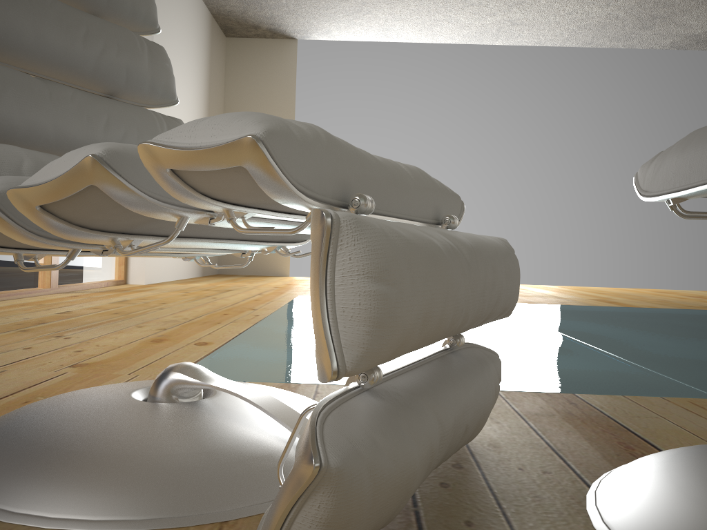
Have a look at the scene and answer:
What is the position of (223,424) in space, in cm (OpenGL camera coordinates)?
(-16, -22, -74)

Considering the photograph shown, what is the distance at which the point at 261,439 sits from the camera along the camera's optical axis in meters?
0.72

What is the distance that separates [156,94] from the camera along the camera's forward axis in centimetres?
116

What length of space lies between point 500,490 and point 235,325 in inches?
61.2

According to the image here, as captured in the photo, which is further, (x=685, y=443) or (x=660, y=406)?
(x=660, y=406)

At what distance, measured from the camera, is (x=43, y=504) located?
60 cm

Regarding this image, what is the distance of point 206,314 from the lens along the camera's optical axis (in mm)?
2474

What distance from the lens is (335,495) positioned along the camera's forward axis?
44 cm

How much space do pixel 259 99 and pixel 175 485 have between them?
6.01 meters

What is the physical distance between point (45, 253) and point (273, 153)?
437mm

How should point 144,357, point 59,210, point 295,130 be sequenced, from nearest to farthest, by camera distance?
point 295,130 → point 59,210 → point 144,357

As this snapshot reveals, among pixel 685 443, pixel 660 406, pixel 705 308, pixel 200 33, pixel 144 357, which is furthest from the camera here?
pixel 200 33

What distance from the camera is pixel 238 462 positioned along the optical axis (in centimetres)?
67

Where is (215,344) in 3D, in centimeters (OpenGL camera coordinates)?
(-39, -27, -172)

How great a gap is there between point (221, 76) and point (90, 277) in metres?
3.16

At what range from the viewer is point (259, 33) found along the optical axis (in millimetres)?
6177

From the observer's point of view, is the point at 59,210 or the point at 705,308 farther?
the point at 705,308

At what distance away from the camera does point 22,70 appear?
3.14 ft

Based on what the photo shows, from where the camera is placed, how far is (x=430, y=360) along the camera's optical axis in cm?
74

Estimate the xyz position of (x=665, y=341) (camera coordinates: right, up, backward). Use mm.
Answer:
(1074, -325, -2104)

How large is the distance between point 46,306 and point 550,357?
2.03 m

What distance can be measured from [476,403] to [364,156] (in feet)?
1.10

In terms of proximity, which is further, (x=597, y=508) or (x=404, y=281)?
(x=597, y=508)
